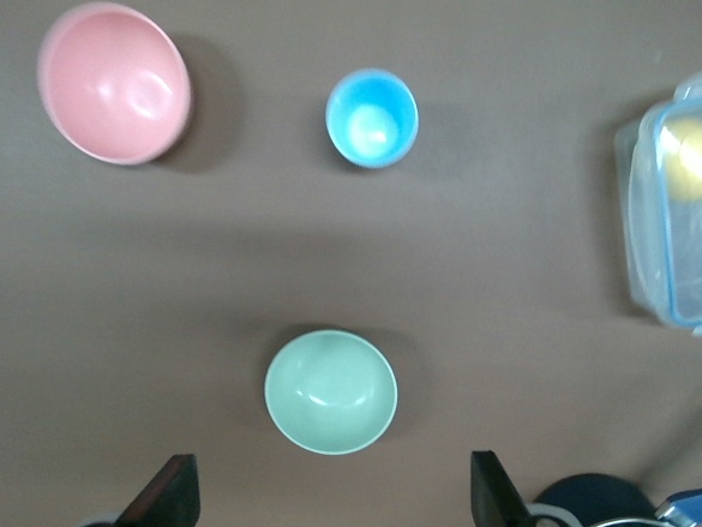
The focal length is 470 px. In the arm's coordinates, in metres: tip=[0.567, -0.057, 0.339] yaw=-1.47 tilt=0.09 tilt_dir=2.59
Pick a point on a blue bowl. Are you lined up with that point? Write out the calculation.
Blue bowl: at (372, 119)
Going straight down, the gripper lands at: (370, 284)
Offset right in the picture ≈ 0.004 m
Offset up in the picture ≈ 0.168 m
Picture right, in the arm's axes = (cos(yaw), sin(yaw)) = (cos(-1.47), sin(-1.47)) = (0.101, -0.995)
Picture up, in the arm's axes = (-sin(yaw), cos(yaw)) = (0.995, 0.101)
Move = offset right × picture right + offset up × picture up = 0.004 × (0.101, -0.995) + 0.168 × (0.995, 0.101) = (0.168, 0.013) m
Target = tip + move = (0.567, -0.057) + (0.168, 0.013) = (0.735, -0.044) m
Length of the move = √(0.168² + 0.013²) = 0.169 m
Lined up (within 0.02 m)? 0.169 ≥ 0.02, so no
